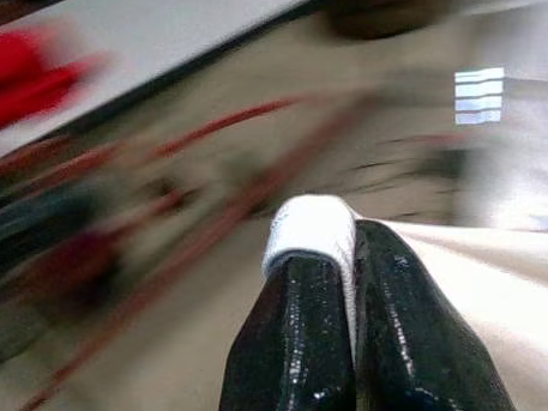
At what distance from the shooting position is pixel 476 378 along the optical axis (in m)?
0.060

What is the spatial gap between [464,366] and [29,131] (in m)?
0.565

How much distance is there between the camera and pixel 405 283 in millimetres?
71

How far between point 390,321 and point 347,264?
0.52 inches

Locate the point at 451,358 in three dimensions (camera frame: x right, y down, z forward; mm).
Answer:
(23, 20, 61)

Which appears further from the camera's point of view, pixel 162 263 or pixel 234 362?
pixel 162 263

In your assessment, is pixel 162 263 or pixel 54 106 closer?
pixel 54 106

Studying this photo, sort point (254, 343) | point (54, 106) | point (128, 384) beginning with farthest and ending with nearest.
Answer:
1. point (128, 384)
2. point (54, 106)
3. point (254, 343)

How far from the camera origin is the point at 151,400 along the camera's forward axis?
33.40 inches

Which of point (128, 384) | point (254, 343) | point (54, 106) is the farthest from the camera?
point (128, 384)

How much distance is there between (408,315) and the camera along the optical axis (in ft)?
0.217

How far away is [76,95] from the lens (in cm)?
58.8

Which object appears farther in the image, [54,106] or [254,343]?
[54,106]

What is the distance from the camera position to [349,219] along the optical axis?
0.308 ft

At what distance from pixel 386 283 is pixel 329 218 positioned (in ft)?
0.065

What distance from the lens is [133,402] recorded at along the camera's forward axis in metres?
0.851

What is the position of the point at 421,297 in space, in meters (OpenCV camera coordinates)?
(0.021, 0.013, 0.069)

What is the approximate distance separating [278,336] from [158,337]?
84.7 centimetres

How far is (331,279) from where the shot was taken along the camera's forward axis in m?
0.071

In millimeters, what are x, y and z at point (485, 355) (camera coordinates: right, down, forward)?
(28, 20, 64)

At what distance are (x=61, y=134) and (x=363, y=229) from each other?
1.679 feet

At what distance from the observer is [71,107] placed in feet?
1.858
